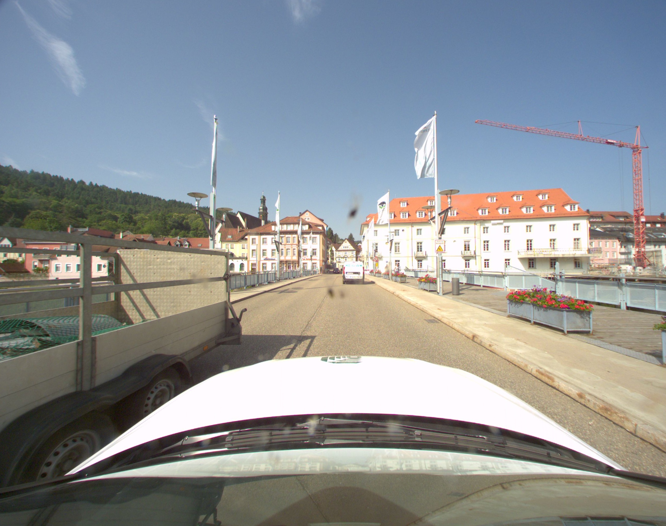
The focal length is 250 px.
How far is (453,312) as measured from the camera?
23.2ft

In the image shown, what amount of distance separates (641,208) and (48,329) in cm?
9004

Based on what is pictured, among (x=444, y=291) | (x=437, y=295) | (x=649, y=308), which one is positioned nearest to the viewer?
(x=649, y=308)

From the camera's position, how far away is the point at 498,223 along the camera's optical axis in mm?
48100

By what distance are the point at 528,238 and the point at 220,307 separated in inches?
2265

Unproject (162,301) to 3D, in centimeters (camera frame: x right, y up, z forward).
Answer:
(-277, -63, 395)

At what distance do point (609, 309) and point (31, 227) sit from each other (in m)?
11.6

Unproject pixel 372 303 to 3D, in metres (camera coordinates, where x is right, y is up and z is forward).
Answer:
(1.32, -1.58, 9.46)

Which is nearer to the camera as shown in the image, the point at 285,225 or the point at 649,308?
the point at 649,308

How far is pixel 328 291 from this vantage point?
13.7 metres

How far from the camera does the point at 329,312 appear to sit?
750cm

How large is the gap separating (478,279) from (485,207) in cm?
4101

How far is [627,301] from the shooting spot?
7.52 metres

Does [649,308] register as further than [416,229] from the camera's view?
No

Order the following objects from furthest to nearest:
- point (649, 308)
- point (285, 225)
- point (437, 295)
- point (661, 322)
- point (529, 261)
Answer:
point (285, 225) > point (529, 261) > point (437, 295) > point (649, 308) > point (661, 322)

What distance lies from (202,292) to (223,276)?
0.44 meters

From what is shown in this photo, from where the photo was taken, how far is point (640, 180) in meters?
56.5

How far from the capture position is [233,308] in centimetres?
390

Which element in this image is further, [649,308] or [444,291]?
[444,291]

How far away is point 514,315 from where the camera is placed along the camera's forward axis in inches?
260

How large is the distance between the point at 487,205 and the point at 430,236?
12791 millimetres

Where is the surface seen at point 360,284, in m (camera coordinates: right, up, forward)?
(1.76, -1.73, 18.79)

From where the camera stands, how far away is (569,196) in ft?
163
